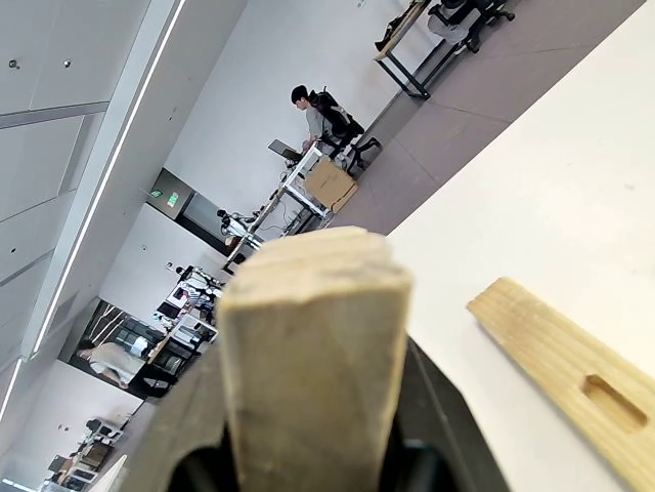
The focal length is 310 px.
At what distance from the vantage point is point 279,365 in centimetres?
5.4

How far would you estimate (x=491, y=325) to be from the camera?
0.22 m

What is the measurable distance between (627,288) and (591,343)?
0.04 m

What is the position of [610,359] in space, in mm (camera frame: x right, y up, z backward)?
(143, -44, -154)

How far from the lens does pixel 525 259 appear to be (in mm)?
246

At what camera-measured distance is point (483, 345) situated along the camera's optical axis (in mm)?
228

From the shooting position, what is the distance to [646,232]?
18.6 cm

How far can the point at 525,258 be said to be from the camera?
0.810 feet

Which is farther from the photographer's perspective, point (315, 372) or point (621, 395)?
point (621, 395)

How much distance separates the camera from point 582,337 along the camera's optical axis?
17.0cm

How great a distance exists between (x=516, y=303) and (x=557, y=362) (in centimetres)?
5.0

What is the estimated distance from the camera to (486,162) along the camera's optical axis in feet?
1.17

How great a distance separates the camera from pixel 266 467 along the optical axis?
59 millimetres

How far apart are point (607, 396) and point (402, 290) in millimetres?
165

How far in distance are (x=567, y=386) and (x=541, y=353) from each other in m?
0.02

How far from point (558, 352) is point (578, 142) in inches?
8.01

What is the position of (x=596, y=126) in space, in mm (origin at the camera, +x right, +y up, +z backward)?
(231, 122, -262)

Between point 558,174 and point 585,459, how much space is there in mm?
225

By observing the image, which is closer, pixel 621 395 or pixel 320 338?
pixel 320 338

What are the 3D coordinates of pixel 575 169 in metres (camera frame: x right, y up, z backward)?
(0.208, 0.083, -0.256)

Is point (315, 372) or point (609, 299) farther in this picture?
point (609, 299)
